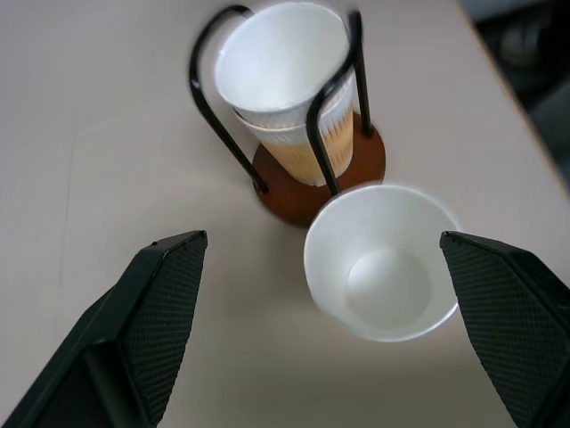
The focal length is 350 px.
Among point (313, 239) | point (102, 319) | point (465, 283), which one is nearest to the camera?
point (102, 319)

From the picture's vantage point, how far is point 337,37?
184 mm

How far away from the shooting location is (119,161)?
1.109ft

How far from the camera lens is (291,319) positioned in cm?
24.6

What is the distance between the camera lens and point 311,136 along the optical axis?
0.585 ft

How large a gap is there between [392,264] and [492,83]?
0.569 ft

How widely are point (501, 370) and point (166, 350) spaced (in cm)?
7.2

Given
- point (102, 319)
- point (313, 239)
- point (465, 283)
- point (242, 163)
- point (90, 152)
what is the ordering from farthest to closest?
point (90, 152) > point (242, 163) > point (313, 239) > point (465, 283) > point (102, 319)

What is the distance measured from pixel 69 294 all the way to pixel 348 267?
0.789ft

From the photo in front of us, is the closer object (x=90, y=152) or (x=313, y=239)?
(x=313, y=239)

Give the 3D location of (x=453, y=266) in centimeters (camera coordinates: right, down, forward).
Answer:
(4.7, 1.4, 9.8)

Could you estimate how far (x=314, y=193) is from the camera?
0.266m

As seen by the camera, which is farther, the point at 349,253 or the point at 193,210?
the point at 193,210

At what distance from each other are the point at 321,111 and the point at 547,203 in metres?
0.176

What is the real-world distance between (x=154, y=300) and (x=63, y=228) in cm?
31.5

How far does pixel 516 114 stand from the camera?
263 mm

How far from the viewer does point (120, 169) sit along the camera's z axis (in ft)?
1.098

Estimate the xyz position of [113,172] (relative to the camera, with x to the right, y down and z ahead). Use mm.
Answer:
(-164, -41, 336)

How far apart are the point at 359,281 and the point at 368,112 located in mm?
120

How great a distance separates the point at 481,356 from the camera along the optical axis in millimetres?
84

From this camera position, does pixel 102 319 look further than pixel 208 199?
No

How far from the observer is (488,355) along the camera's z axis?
3.17 inches

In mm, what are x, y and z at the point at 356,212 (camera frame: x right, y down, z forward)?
(39, -1, 194)
